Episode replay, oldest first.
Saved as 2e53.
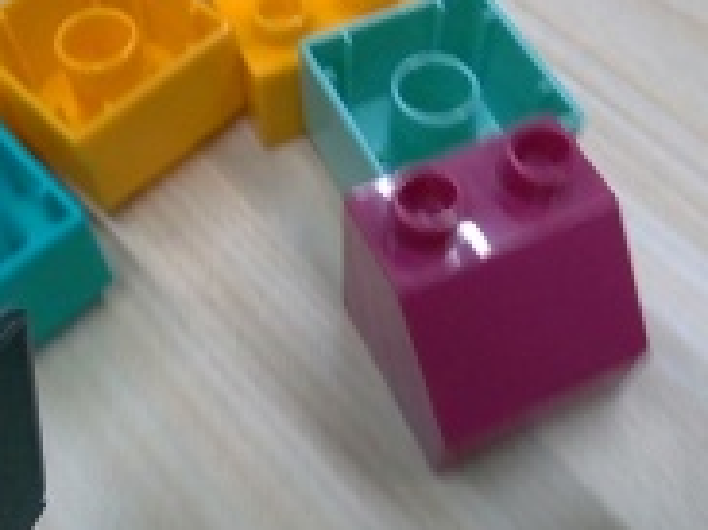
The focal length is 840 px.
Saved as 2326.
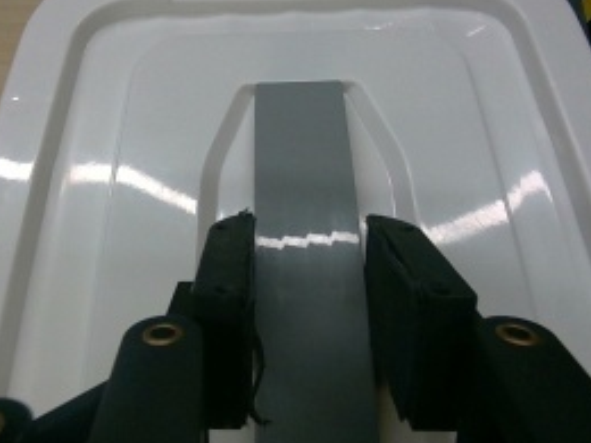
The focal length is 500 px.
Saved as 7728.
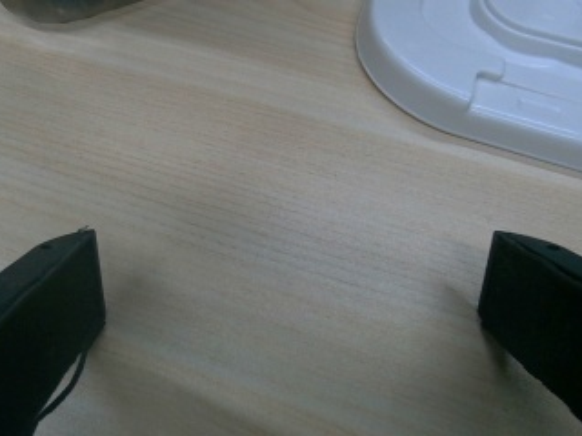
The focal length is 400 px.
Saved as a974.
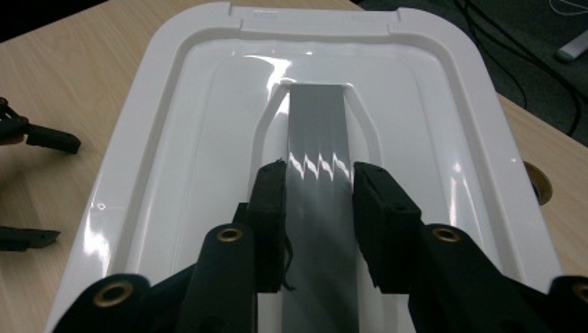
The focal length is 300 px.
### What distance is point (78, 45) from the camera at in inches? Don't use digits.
Fifteen inches

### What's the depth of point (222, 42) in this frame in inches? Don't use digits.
Seven inches

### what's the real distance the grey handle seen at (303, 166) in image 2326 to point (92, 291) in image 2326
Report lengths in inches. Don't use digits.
Three inches

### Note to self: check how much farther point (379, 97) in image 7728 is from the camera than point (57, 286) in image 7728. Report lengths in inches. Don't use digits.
Three inches

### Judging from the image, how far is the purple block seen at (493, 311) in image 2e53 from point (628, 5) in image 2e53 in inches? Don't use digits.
Four inches

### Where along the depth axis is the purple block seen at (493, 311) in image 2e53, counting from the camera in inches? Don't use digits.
Four inches

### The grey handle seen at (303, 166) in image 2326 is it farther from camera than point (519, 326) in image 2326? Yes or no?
Yes

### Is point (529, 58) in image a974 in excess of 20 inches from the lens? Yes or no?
Yes

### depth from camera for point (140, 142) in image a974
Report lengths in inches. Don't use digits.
Five inches

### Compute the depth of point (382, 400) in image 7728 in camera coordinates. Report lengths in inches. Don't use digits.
Four inches

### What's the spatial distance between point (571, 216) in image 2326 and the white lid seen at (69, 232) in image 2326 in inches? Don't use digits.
Six inches

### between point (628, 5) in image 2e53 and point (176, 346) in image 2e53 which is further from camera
Point (628, 5) in image 2e53

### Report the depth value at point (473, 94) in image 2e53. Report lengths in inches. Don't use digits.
Five inches

